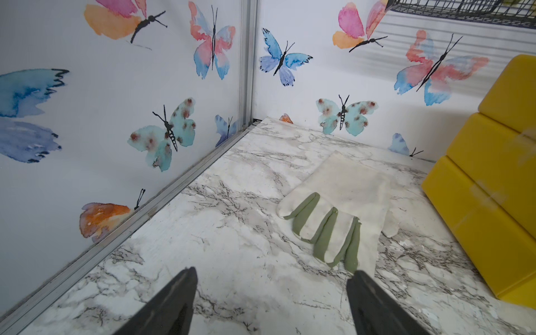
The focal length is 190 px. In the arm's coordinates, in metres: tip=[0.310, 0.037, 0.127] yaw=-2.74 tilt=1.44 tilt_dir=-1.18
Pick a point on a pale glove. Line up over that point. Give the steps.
Pale glove: at (348, 191)
Spot straight below the gripper: below the image
Gap right in the image ≈ 0.153 m
Gap up in the image ≈ 0.210 m
Image right, in the arm's axes = (cos(yaw), sin(yaw)) = (cos(-2.74), sin(-2.74)) = (-0.920, -0.391)
Image up, in the arm's axes = (-sin(yaw), cos(yaw)) = (0.391, -0.920)
Move = gap right × image right + gap up × image up = 0.153 × (-0.920, -0.391) + 0.210 × (0.391, -0.920) = (-0.059, -0.253) m
Goal = tip + move = (0.310, 0.037) + (-0.059, -0.253) = (0.251, -0.216) m
Distance to move = √((-0.059)² + (-0.253)²) = 0.260 m
Lined up before moving (within 0.02 m)? 0.260 ≥ 0.02, so no
